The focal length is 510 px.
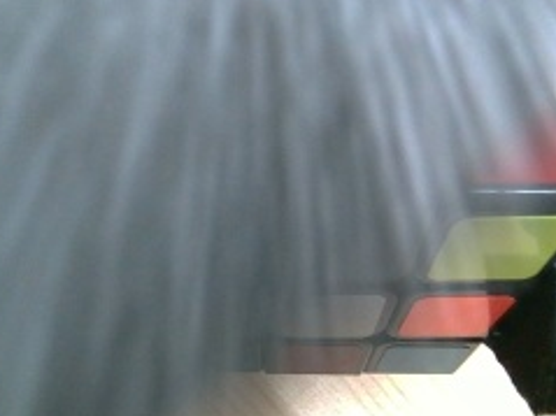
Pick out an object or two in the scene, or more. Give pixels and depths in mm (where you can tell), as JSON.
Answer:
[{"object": "puzzle cube", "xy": [501, 247], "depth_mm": 71}, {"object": "cloth", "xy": [129, 138]}]

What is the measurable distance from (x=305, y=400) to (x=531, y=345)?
0.293ft

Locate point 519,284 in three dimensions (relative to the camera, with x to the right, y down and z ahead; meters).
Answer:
(0.037, 0.012, 0.077)

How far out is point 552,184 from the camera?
64 millimetres

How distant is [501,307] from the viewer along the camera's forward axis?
0.082m

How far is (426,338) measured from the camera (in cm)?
8.7

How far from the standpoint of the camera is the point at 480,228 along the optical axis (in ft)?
0.222

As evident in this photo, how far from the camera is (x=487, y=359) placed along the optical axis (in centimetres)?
17.7

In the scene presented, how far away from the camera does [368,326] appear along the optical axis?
8.5cm

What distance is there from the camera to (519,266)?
0.243ft

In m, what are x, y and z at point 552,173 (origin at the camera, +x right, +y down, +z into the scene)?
(0.035, -0.005, 0.065)

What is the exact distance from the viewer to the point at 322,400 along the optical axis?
15.6cm

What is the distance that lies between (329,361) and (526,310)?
3.4 centimetres
